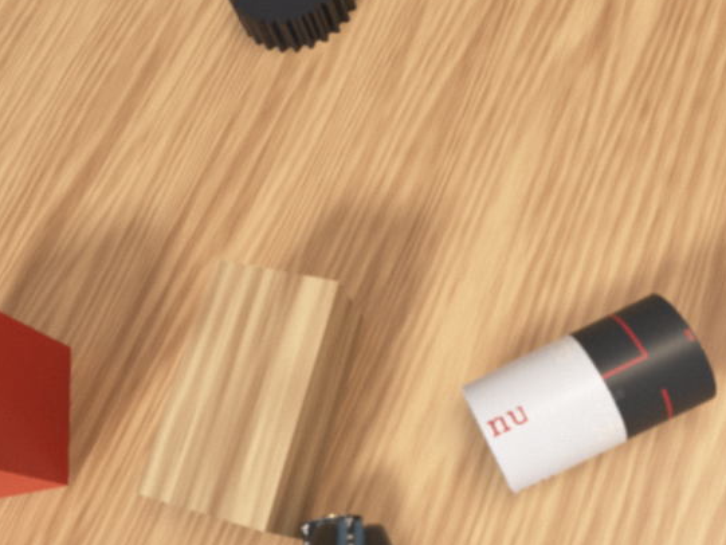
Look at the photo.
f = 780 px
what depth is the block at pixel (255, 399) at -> 22.0 cm
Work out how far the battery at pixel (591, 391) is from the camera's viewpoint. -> 20.4 cm
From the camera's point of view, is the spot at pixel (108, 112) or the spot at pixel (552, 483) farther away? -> The spot at pixel (108, 112)
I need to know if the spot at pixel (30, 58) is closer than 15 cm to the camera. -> No
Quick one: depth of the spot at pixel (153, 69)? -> 32.4 cm
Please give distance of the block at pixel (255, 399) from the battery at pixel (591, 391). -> 9.2 cm
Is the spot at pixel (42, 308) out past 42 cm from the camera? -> No
